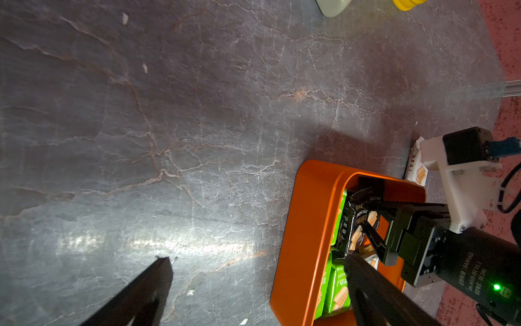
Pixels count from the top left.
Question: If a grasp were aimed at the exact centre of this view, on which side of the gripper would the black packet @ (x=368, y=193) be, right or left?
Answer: Right.

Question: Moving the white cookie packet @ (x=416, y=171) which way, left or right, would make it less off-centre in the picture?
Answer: Left.

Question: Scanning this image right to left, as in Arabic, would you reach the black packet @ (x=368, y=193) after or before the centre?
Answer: Before.

